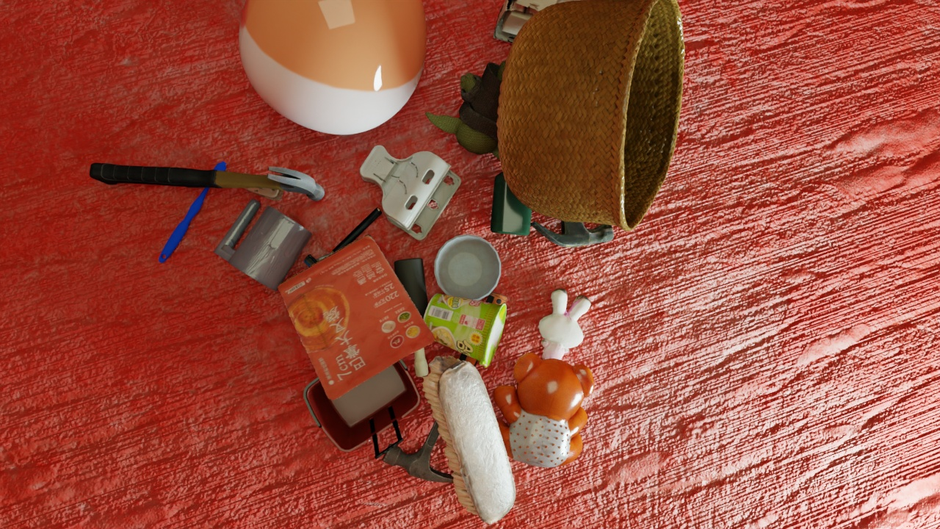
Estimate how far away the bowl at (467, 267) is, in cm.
107.4
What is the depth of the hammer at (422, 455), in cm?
106.8
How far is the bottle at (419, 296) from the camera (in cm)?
105.7
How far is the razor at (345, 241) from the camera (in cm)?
106.4
